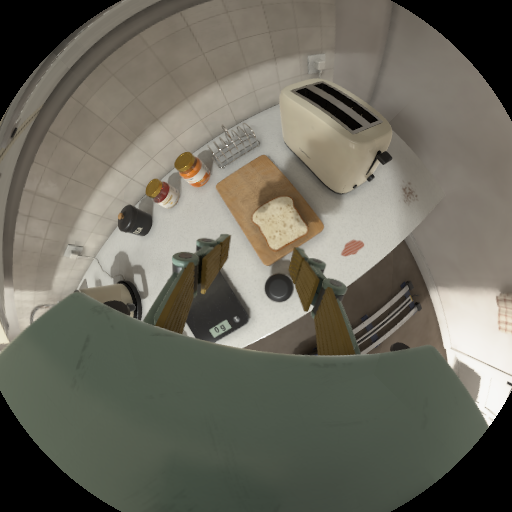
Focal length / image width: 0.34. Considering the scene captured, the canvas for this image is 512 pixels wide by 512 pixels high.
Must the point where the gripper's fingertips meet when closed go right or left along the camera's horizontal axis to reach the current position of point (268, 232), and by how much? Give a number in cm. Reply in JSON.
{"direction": "right", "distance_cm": 2.3}

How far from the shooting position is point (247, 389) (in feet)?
0.072

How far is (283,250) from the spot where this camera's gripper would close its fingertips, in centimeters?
20.2

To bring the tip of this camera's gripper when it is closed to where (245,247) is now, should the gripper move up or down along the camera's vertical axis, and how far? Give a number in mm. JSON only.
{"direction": "up", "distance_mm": 25}

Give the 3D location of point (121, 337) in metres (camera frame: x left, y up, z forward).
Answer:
(0.026, -0.016, 0.024)

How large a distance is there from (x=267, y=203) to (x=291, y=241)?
10.8 centimetres

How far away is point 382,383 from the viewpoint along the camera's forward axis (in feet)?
0.073

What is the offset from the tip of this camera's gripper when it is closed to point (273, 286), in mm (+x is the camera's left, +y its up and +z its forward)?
(-31, -59, 150)

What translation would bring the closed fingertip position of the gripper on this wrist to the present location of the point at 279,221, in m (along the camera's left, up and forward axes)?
(-0.049, 0.082, 0.189)

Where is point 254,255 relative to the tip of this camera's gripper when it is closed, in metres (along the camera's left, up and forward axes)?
(0.008, 0.005, 0.229)

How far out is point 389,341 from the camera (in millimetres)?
1042

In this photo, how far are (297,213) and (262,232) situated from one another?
9.2cm

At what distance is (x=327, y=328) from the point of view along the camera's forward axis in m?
0.094

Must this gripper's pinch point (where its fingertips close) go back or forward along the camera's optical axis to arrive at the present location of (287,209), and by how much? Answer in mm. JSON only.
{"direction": "forward", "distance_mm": 188}

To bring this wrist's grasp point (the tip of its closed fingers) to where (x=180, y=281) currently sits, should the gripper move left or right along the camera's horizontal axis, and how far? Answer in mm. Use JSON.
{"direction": "left", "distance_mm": 48}

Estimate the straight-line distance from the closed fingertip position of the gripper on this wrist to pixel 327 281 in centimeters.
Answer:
9.0

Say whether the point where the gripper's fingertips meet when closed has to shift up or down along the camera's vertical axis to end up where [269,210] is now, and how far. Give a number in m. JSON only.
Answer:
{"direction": "up", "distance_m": 0.110}

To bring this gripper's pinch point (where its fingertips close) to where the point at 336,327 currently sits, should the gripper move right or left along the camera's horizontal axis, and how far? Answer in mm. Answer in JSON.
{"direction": "right", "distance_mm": 38}

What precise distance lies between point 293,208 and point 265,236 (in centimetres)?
9.2

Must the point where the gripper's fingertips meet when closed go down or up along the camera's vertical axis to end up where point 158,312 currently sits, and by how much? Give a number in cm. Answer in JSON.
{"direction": "down", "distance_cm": 2.1}
